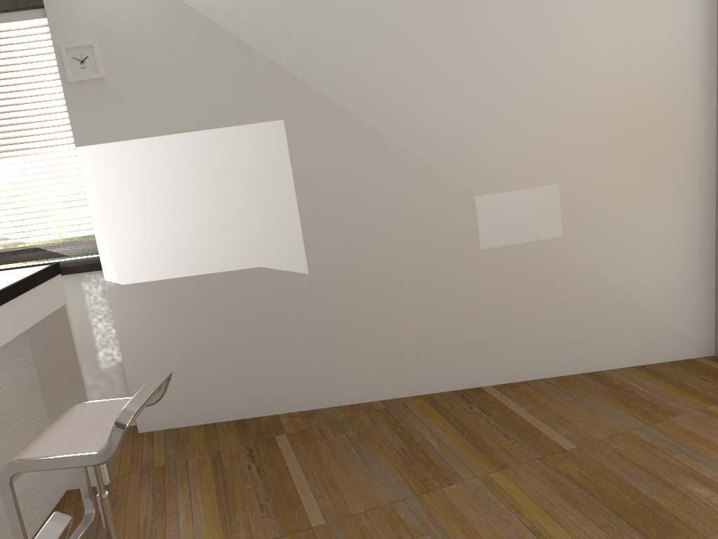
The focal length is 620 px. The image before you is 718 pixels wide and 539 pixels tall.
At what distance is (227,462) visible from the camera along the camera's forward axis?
10.3 ft

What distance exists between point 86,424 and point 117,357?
66.5 inches

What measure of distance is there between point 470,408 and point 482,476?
0.67 meters

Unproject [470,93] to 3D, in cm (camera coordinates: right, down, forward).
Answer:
(59, -93, 328)

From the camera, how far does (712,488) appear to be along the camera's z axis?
8.14 feet

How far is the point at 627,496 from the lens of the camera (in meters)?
2.50

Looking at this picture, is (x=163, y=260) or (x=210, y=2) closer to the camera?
(x=210, y=2)

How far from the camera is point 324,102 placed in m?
3.26

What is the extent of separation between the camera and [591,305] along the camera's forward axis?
11.7 ft

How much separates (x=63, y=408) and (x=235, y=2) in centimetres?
217

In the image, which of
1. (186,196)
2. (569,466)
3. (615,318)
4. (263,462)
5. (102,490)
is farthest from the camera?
(615,318)

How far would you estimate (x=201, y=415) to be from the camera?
11.8 feet

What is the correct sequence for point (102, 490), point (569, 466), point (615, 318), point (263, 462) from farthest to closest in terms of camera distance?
point (615, 318) → point (263, 462) → point (569, 466) → point (102, 490)

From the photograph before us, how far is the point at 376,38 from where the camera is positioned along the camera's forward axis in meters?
3.20

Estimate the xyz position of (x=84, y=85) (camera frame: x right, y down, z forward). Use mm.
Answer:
(-1405, -939, 3183)

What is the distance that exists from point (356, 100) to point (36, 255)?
6.78ft

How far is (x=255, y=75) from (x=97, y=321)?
5.46ft

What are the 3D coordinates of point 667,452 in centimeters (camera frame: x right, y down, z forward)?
(137, 81, 277)

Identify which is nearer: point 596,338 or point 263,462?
point 263,462

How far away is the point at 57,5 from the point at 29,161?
2.97 feet

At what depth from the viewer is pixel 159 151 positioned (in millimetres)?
3273

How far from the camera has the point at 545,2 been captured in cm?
320
